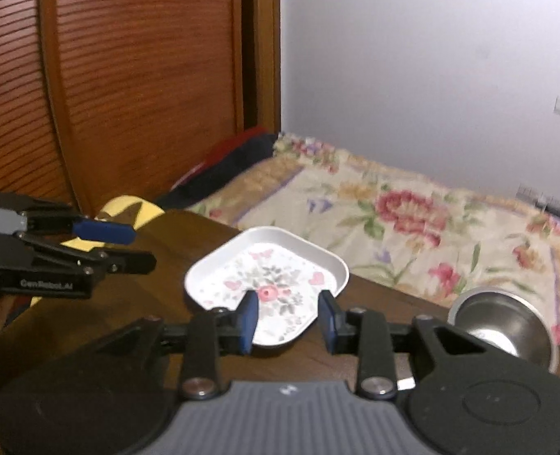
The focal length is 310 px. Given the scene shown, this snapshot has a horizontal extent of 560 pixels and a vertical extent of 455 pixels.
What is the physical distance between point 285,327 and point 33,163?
768 millimetres

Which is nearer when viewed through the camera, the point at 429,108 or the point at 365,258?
the point at 365,258

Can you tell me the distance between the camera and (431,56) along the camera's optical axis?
4.724ft

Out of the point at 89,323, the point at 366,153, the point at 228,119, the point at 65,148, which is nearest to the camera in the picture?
the point at 89,323

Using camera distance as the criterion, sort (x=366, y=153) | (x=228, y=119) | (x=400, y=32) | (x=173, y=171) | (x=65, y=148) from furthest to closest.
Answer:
(x=366, y=153) > (x=400, y=32) > (x=228, y=119) > (x=173, y=171) > (x=65, y=148)

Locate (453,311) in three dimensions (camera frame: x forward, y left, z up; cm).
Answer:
(23.7, -15.8, -7.8)

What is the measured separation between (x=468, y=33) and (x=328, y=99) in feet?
3.56

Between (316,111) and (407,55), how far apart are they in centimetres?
79.7

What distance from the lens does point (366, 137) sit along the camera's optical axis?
6.472 ft

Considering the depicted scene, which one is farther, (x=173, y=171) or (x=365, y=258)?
(x=173, y=171)

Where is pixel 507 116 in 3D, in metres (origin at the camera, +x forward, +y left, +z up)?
(1.330, -1.336, 0.659)

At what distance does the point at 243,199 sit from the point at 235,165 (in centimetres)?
20.1

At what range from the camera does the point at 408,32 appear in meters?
1.44

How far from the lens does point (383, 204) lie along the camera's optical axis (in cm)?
98.5

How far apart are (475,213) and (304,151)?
739 millimetres

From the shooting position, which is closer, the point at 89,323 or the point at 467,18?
the point at 89,323

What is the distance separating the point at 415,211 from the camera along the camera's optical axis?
0.95 m

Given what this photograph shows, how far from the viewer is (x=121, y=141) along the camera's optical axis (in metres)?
0.79

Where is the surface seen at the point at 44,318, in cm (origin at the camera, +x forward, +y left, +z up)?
(28.3, 29.6, -11.3)

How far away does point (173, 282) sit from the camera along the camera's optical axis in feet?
1.12

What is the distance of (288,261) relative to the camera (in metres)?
0.36

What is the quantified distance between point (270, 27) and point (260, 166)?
1.32m

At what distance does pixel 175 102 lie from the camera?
90.4cm
